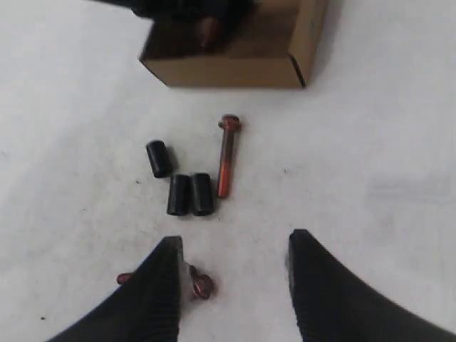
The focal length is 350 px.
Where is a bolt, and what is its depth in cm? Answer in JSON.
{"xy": [230, 122], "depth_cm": 30.8}
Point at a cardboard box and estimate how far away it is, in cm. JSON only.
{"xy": [282, 32], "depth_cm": 33.4}
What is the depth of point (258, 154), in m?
0.300
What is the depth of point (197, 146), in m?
0.326
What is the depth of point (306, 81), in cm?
30.5
